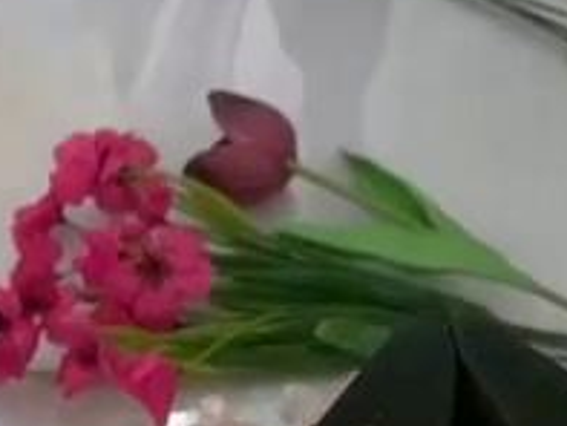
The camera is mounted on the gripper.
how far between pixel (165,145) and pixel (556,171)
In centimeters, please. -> 18.9
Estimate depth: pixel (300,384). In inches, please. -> 13.9
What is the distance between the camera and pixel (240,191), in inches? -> 15.9
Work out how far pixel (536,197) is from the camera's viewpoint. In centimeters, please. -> 43.5
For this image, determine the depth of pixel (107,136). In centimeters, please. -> 39.5
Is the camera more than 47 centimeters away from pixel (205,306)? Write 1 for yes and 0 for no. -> 0
